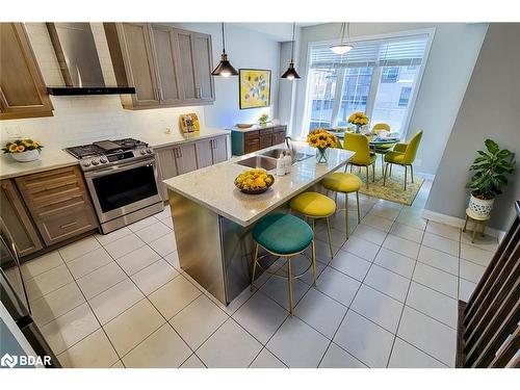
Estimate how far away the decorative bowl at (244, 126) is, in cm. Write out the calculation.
Edges: (235, 125), (253, 125)
Real size ≈ 39.2 cm
Size in pixels = 253 - 235 = 18 px
Focal length ≈ 230 px
Depth = focal length * real size / size in pixels = 230 * 39.2 / 18 = 500.9 cm
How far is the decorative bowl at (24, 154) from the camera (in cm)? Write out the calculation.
Edges: (11, 157), (40, 153)
Real size ≈ 28.3 cm
Size in pixels = sqrt((40 - 11)^2 + (157 - 153)^2) = 29 px
Depth = focal length * real size / size in pixels = 230 * 28.3 / 29 = 224.4 cm
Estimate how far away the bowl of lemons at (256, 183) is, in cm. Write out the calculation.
Edges: (234, 181), (274, 181)
Real size ≈ 28.6 cm
Size in pixels = 274 - 234 = 40 px
Depth = focal length * real size / size in pixels = 230 * 28.6 / 40 = 164.4 cm
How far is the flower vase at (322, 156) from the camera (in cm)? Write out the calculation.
Edges: (322, 148), (322, 163)
Real size ≈ 16.4 cm
Size in pixels = 163 - 148 = 15 px
Depth = focal length * real size / size in pixels = 230 * 16.4 / 15 = 251.5 cm
